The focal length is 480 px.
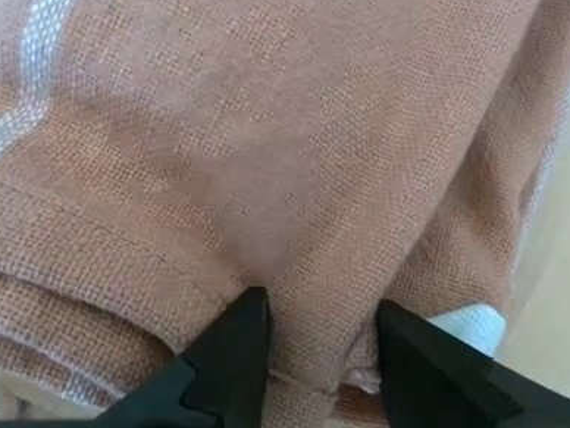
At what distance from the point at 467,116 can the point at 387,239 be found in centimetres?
3.3

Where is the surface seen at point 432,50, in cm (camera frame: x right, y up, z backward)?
(3.3, 3.7, -10.9)

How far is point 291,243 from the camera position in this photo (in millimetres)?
101

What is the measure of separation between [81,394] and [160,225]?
0.037m

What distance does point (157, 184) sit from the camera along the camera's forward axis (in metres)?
0.097

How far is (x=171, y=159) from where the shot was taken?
0.321 ft

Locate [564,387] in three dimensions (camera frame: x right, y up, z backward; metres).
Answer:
(0.084, -0.052, -0.140)

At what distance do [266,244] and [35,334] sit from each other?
0.155ft

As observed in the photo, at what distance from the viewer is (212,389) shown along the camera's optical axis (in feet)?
0.208

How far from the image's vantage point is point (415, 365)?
8.0cm

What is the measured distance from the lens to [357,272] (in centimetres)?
9.8

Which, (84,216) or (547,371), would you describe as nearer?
(84,216)

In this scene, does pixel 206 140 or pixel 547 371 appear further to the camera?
pixel 547 371

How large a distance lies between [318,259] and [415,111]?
40mm

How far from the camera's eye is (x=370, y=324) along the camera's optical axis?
9.8cm

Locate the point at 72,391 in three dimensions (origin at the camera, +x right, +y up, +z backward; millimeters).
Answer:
(-42, -35, -92)

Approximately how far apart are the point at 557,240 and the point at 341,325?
0.083 meters

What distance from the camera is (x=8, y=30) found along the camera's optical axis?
0.095m

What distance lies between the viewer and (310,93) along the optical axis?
105 mm
